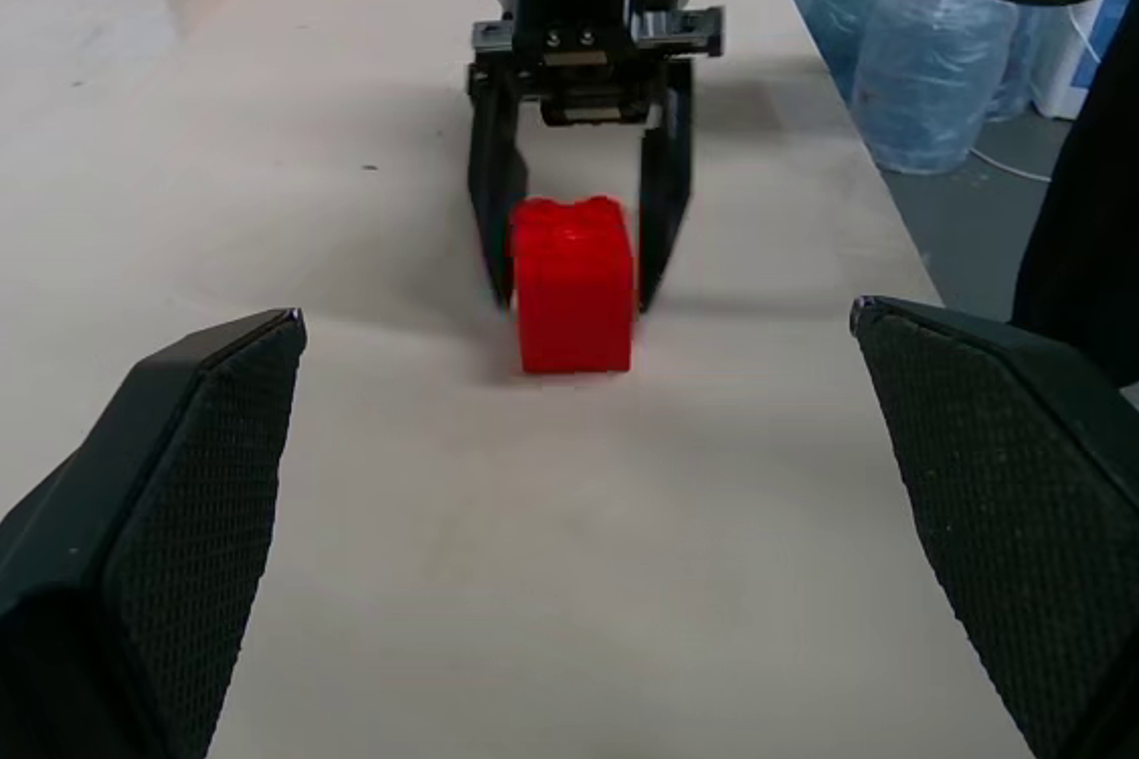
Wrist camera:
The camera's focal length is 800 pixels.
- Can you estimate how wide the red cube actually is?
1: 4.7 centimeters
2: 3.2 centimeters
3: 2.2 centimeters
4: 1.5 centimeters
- 2: 3.2 centimeters
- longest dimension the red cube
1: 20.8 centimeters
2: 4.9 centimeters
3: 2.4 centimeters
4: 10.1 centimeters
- 2: 4.9 centimeters
